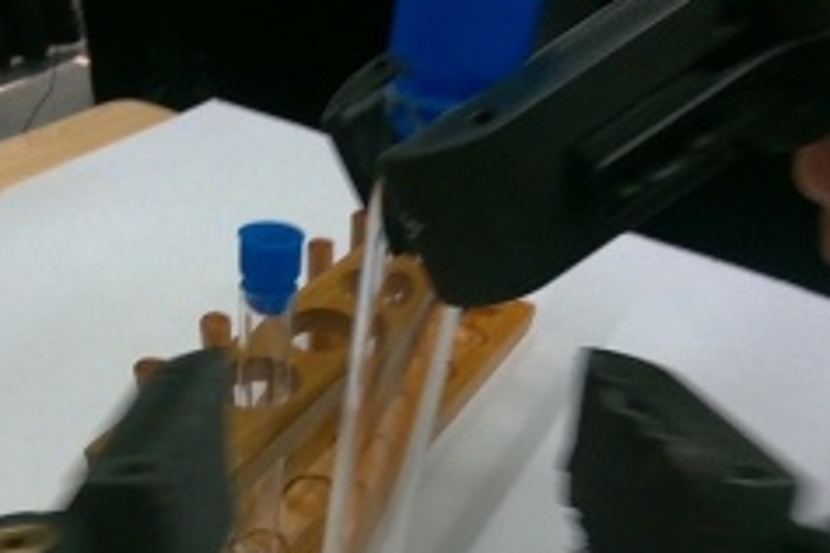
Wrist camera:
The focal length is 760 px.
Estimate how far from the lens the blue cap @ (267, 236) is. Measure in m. 0.186 m
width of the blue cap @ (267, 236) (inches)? 0.5 in
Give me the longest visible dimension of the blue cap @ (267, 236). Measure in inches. 0.9 in
